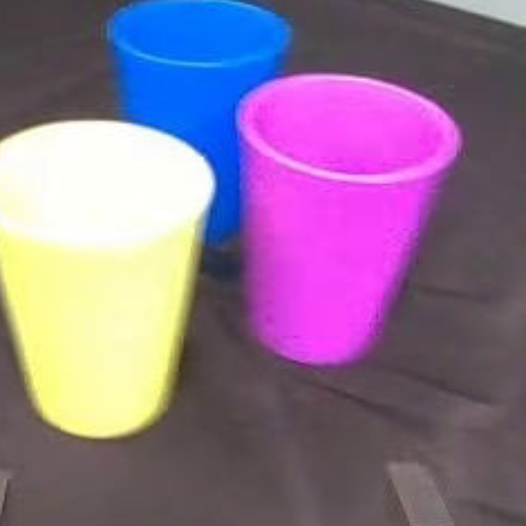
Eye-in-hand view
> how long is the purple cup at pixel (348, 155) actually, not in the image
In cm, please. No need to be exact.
Probably 9 cm.
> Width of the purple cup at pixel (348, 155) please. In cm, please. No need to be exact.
About 6 cm.
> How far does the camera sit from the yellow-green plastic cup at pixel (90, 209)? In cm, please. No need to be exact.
27 cm.
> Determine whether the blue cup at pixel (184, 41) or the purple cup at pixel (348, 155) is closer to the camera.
Looks like the purple cup.
